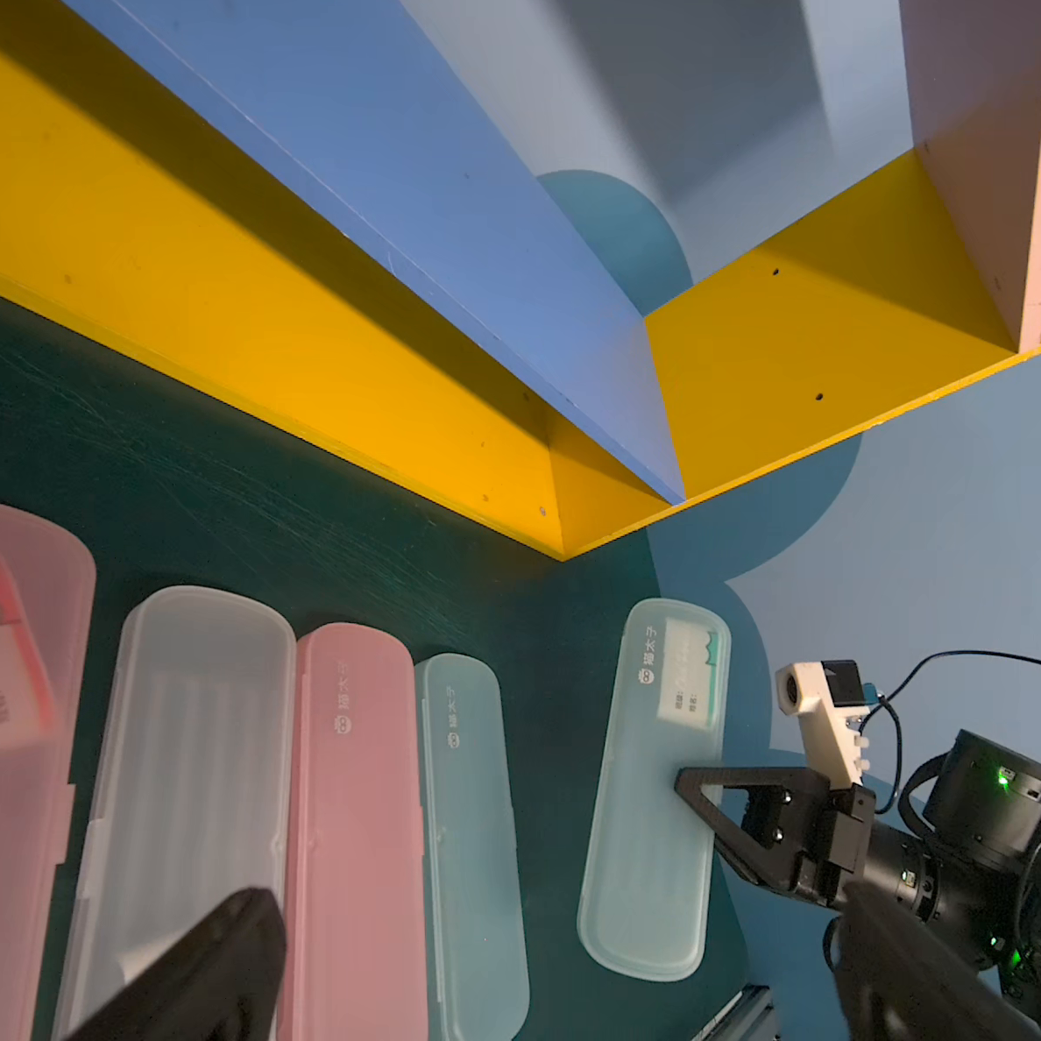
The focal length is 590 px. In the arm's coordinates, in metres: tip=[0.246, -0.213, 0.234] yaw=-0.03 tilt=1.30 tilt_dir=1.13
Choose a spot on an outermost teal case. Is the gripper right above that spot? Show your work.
Outermost teal case: pixel (476, 922)
Spot straight below the gripper: (40, 955)
Offset right in the image ≈ 0.211 m
Offset up in the image ≈ 0.025 m
Image right, in the arm's axes = (cos(yaw), sin(yaw)) = (cos(-0.03), sin(-0.03)) = (1.000, -0.030)
Image up, in the arm's axes = (-sin(yaw), cos(yaw)) = (0.030, 1.000)
Move = offset right × image right + offset up × image up = 0.211 × (1.000, -0.030) + 0.025 × (0.030, 1.000) = (0.212, 0.019) m
Target = tip + move = (0.246, -0.213) + (0.212, 0.019) = (0.458, -0.194) m
Distance to move = √(0.212² + 0.019²) = 0.213 m
Lined up (within 0.02 m)? 0.213 ≥ 0.02, so no
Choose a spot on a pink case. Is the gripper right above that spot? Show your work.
Pink case: pixel (353, 994)
Spot straight below the gripper: (40, 955)
Offset right in the image ≈ 0.130 m
Offset up in the image ≈ -0.009 m
Image right, in the arm's axes = (cos(yaw), sin(yaw)) = (cos(-0.03), sin(-0.03)) = (1.000, -0.030)
Image up, in the arm's axes = (-sin(yaw), cos(yaw)) = (0.030, 1.000)
Move = offset right × image right + offset up × image up = 0.130 × (1.000, -0.030) + (-0.009) × (0.030, 1.000) = (0.130, -0.013) m
Target = tip + move = (0.246, -0.213) + (0.130, -0.013) = (0.376, -0.226) m
Distance to move = √(0.130² + (-0.013)²) = 0.131 m
Lined up (within 0.02 m)? 0.131 ≥ 0.02, so no
